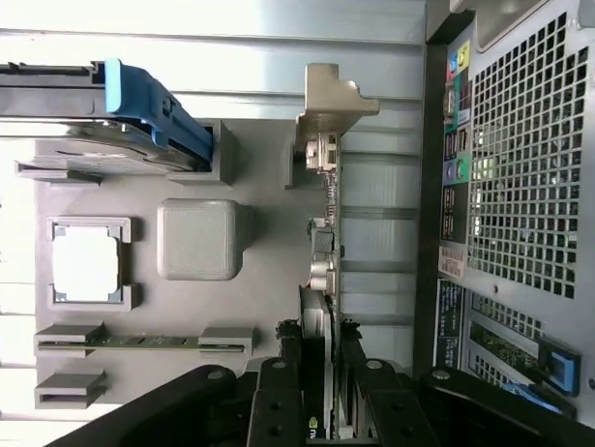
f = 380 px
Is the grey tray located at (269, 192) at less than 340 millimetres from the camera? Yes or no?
Yes
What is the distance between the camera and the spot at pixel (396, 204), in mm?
Depth: 276 millimetres.
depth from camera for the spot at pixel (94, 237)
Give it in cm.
The spot at pixel (94, 237) sits about 25.5 centimetres away.
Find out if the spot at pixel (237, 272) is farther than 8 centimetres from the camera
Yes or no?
Yes
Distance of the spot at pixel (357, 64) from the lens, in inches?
10.7 inches or so.
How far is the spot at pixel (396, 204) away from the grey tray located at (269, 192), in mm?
92 millimetres or so.
